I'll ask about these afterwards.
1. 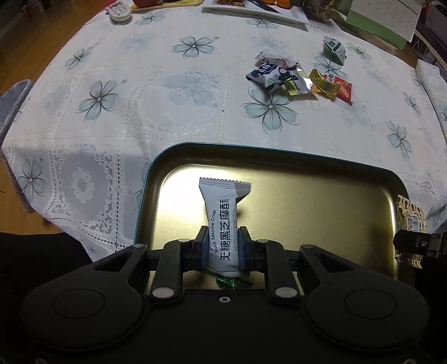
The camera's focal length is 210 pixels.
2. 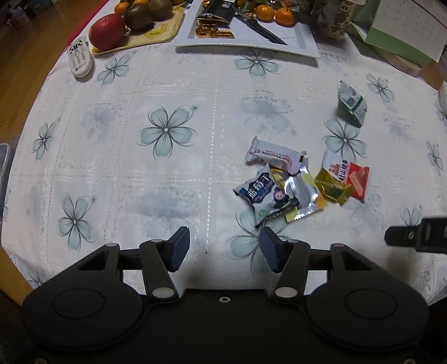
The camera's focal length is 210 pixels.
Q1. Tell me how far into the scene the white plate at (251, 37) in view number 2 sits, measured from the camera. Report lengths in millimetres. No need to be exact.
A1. 311 millimeters

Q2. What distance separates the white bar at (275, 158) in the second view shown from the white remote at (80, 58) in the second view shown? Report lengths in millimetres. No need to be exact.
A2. 416 millimeters

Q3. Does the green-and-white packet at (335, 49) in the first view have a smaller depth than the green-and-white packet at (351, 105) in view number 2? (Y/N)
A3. N

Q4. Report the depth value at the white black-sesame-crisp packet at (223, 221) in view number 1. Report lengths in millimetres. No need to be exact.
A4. 147 millimeters

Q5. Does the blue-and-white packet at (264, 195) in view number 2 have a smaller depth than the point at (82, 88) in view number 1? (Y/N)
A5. Y

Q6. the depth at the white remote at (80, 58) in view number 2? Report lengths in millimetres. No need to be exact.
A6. 282 millimeters

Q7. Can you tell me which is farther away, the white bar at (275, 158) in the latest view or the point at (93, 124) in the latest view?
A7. the point at (93, 124) in the latest view

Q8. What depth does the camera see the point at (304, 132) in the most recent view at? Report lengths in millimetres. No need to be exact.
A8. 263 millimeters

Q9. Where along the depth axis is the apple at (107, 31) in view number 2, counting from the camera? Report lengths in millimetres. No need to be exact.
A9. 261 millimeters

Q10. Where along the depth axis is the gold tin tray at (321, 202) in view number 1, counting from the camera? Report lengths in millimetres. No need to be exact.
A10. 214 millimeters

